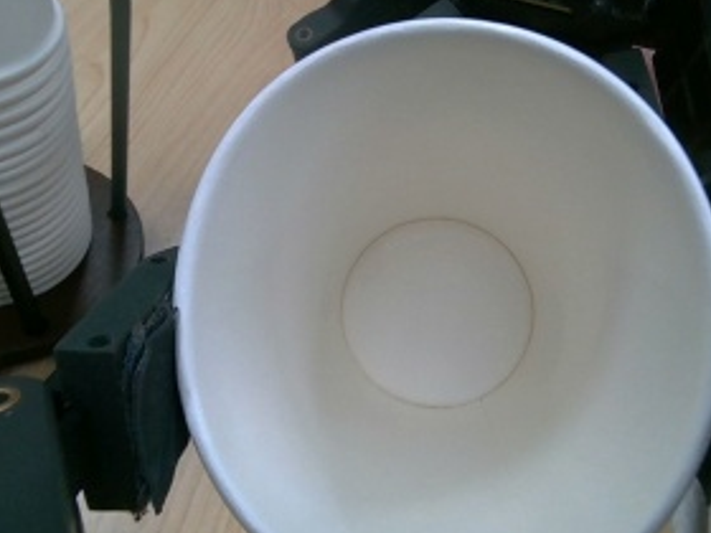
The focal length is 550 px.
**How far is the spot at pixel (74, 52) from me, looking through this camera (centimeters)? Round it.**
The z-distance from the camera to the spot at pixel (74, 52) is 33 centimetres.

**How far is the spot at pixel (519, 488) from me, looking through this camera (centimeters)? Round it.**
The z-distance from the camera to the spot at pixel (519, 488) is 9 centimetres.

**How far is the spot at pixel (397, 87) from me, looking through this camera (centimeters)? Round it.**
The z-distance from the camera to the spot at pixel (397, 87) is 9 centimetres.

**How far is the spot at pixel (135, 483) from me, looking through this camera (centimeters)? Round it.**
The z-distance from the camera to the spot at pixel (135, 483) is 7 centimetres.

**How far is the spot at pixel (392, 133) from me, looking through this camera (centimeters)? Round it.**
The z-distance from the camera to the spot at pixel (392, 133) is 10 centimetres.

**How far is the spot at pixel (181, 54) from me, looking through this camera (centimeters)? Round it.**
The z-distance from the camera to the spot at pixel (181, 54) is 36 centimetres.

